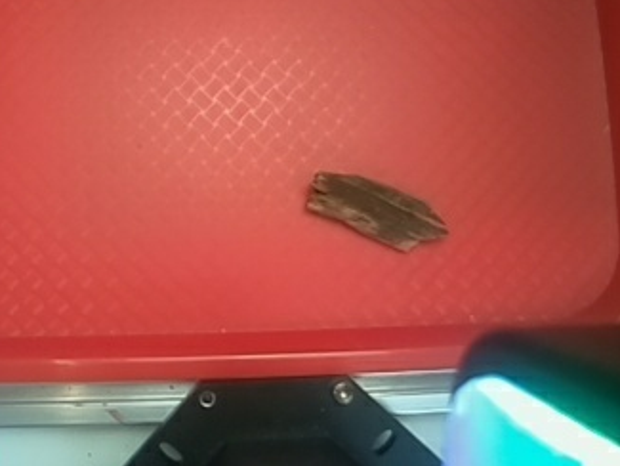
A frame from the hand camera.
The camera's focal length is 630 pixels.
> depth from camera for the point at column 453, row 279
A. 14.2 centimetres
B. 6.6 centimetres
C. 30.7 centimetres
C
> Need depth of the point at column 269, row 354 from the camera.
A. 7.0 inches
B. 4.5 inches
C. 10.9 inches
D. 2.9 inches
C
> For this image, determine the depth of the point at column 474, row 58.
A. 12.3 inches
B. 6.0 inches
A
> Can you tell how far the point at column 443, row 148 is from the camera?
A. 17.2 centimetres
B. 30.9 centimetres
B
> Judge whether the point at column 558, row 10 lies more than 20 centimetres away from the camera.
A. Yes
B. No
A
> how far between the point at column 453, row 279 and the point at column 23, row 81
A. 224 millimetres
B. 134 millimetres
A
